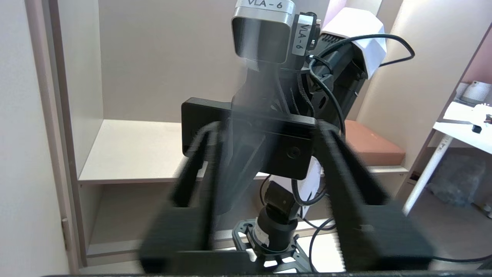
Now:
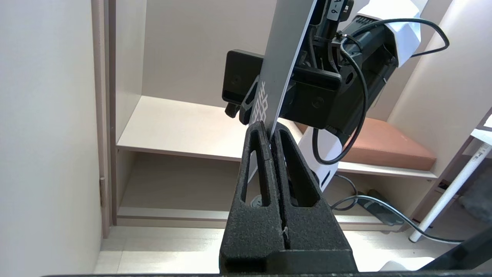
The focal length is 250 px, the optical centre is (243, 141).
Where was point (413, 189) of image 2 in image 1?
[388, 184]
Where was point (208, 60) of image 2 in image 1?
[172, 76]
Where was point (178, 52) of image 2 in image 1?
[139, 70]
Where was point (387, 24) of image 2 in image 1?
[354, 42]
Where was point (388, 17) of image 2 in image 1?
[354, 34]
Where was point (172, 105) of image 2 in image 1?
[139, 126]
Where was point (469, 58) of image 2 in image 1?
[423, 56]
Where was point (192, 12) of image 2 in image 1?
[150, 28]
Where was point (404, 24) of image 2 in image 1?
[371, 40]
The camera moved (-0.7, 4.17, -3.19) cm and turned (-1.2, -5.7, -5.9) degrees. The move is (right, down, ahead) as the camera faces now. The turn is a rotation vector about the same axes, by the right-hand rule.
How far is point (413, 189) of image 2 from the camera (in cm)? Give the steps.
Match in image 1: (388, 184)
Lens distortion: small
With the camera's turn undone = (388, 184) rotated by (1.2, 5.7, 5.9) degrees = (417, 198)
Disparity in y = 198 − 189 = 9 px, too small to triangulate
Depth ≈ 129.2 cm
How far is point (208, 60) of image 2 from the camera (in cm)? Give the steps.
Match in image 1: (172, 76)
Lens distortion: small
With the camera's turn undone = (172, 76) rotated by (1.2, 5.7, 5.9) degrees = (205, 66)
Disparity in y = 66 − 60 = 6 px, too small to triangulate
Depth ≈ 116.0 cm
